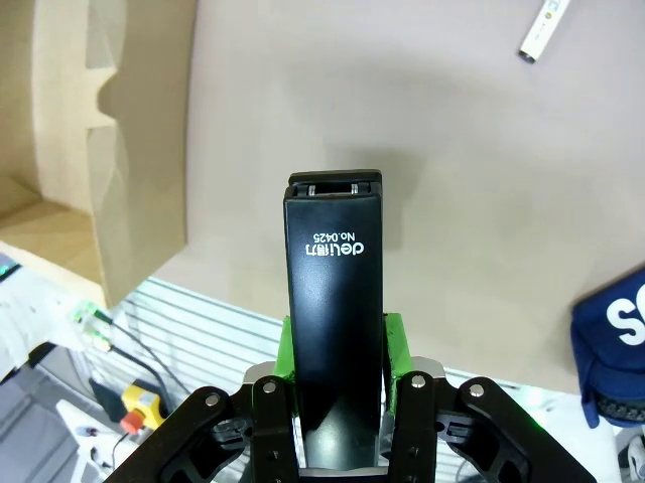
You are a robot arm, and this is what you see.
How far from the camera would you say the stapler at column 333, row 283 is? Report lengths in cm. Round it. Don't use digits. -> ten centimetres
How far does pixel column 385, row 251 lie from the point of view of this shot? Report lengths in cm. Round it. Don't use digits. -> twenty-two centimetres
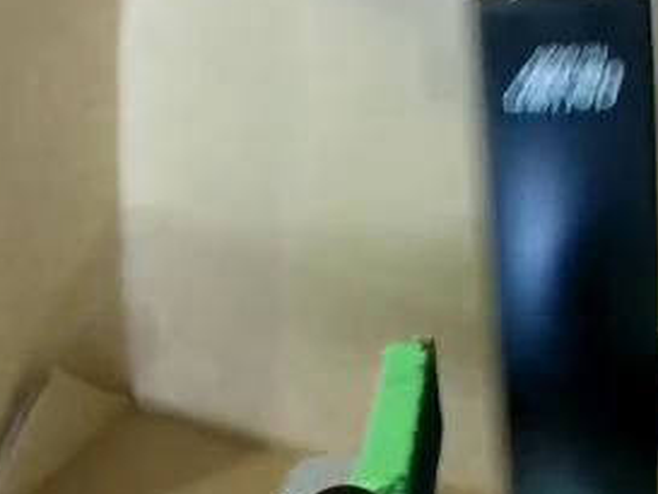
How far from the camera would you say pixel column 208, row 6 is? Report lengths in cm. Round it. Don't use digits. -> twenty-one centimetres
How far does the black stapler at column 562, row 184 lie from the point of view of this shot? Report lengths in cm. Round it. Don't use digits. -> fourteen centimetres
